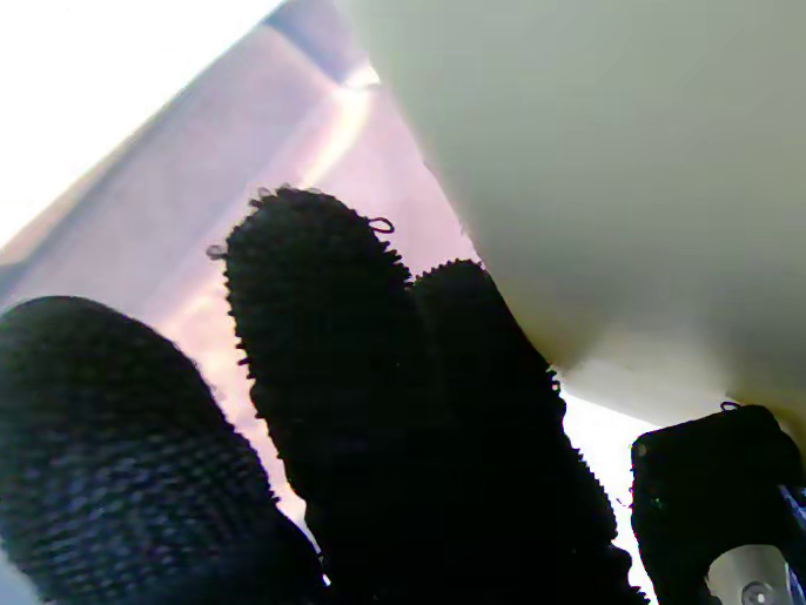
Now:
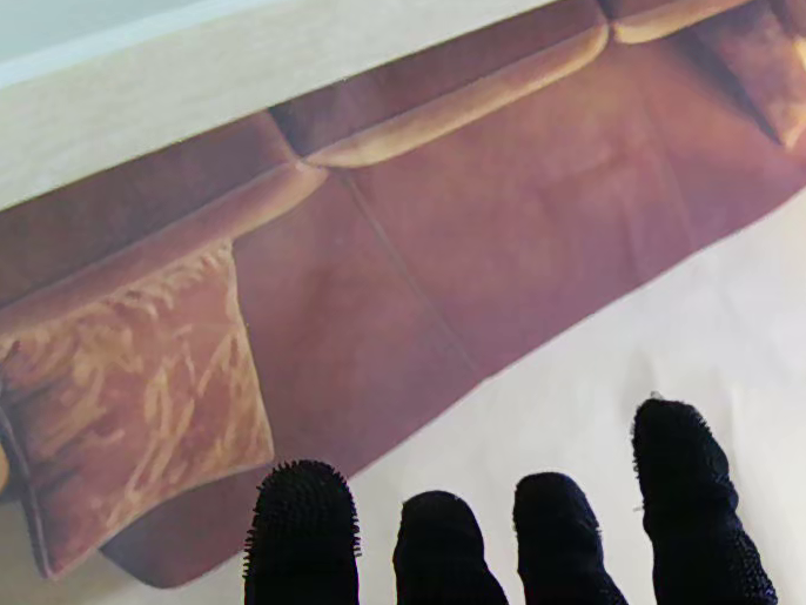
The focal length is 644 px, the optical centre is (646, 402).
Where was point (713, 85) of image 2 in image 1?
out of view
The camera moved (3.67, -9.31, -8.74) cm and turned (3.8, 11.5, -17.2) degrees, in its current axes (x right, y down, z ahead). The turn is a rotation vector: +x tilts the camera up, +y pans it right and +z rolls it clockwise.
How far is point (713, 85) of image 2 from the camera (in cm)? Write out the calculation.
In image 1: out of view, so can't triangulate
Depth by eye ≈ 86.8 cm
